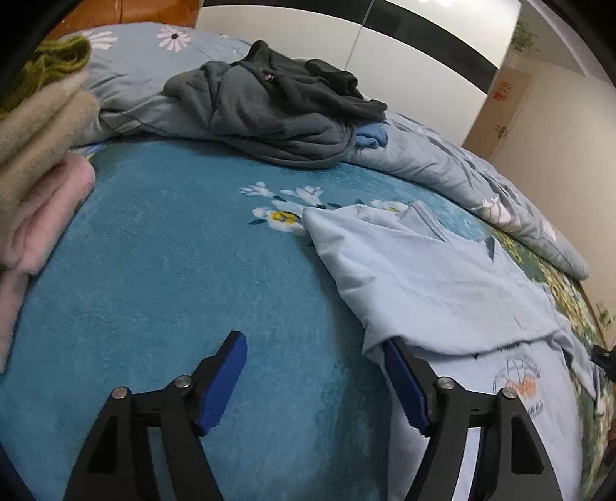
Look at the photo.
depth check: the spot at pixel (488, 397) vs the spot at pixel (443, 152), which is farther the spot at pixel (443, 152)
Seen from the camera, which is farther off, the spot at pixel (486, 116) or the spot at pixel (198, 177)? the spot at pixel (486, 116)
Measure the straight-line distance from the spot at pixel (443, 152) to the spot at pixel (468, 367). (Unit: centimetres) about 41.3 cm
Please determine whether the spot at pixel (468, 367) is closer to the camera than the spot at pixel (436, 126). Answer yes or no. yes
Along the viewing direction, how far away is the spot at pixel (109, 251), in centimetres? about 12.9 cm
